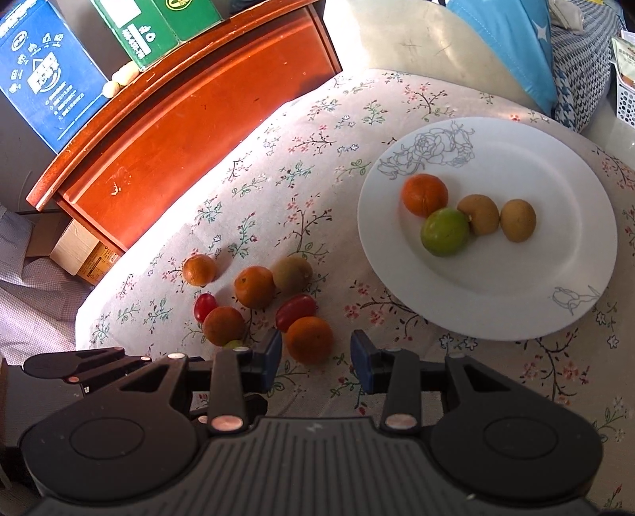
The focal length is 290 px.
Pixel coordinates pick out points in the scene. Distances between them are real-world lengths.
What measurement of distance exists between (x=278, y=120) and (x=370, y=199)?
0.234 metres

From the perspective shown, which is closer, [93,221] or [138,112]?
[138,112]

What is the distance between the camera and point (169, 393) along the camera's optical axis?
0.064 metres

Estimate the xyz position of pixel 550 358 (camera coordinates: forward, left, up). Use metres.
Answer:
(0.127, -0.141, -0.054)

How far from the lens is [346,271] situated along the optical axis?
0.215 meters

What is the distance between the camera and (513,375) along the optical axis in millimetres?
133

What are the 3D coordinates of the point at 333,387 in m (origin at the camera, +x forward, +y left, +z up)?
(0.173, -0.013, -0.075)

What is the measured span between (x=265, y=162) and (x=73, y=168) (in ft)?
0.818

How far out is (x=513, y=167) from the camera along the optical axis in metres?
0.193

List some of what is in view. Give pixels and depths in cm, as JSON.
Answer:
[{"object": "cherry tomato", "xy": [296, 312], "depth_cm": 19.6}, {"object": "white plate", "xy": [536, 286], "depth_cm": 14.5}, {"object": "tangerine", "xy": [310, 339], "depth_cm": 17.2}]

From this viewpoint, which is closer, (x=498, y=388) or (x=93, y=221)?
(x=498, y=388)

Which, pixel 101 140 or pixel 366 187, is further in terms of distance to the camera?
pixel 101 140

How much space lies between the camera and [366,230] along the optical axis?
20.8 cm

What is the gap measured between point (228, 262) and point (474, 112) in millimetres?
291

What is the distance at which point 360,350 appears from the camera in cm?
10.9

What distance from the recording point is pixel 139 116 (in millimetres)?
287

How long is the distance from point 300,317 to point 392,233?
0.286ft

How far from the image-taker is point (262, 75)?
34.8 centimetres
